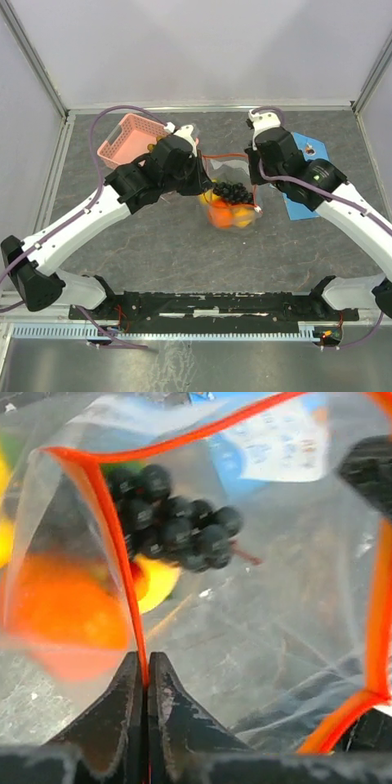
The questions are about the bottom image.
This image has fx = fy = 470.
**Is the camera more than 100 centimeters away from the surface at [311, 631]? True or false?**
false

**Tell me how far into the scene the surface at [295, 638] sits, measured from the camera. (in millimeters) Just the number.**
543

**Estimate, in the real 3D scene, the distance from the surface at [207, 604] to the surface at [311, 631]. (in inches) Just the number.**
6.2

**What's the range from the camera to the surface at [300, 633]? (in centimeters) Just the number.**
54.7

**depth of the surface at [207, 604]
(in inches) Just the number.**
18.5

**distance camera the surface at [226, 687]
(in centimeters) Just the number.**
49.0

